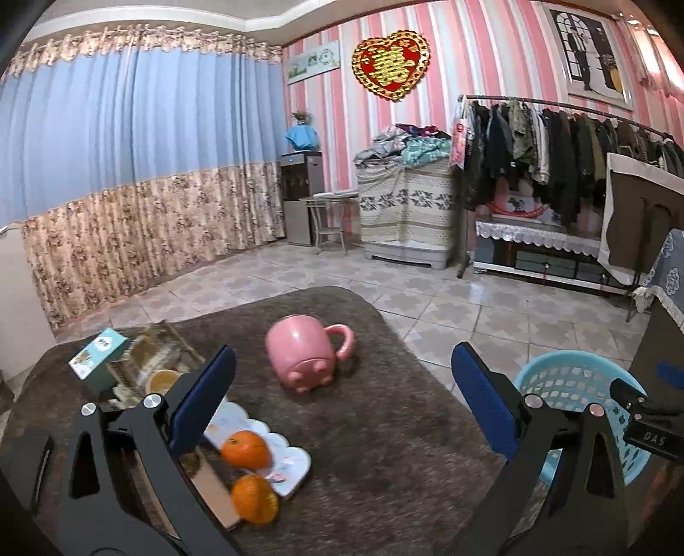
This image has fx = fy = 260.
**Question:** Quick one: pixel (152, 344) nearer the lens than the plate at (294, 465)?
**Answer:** no

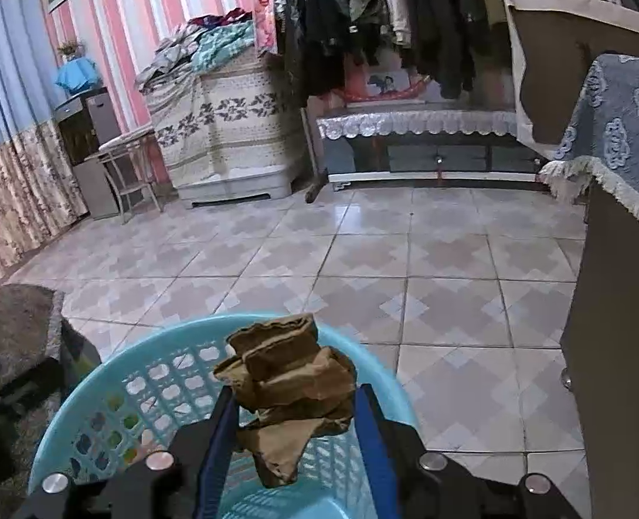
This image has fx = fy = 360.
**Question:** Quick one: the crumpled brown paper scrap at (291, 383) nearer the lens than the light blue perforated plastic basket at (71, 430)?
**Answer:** yes

